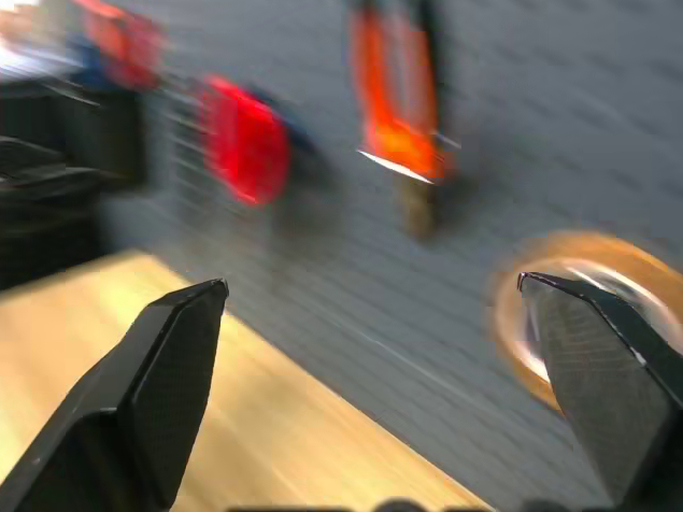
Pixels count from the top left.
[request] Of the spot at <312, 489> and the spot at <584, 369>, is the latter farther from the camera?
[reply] No
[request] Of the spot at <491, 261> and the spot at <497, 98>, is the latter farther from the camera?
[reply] No
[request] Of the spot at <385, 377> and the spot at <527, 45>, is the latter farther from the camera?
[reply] No
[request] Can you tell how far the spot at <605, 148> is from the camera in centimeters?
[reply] Close to 19.6cm.
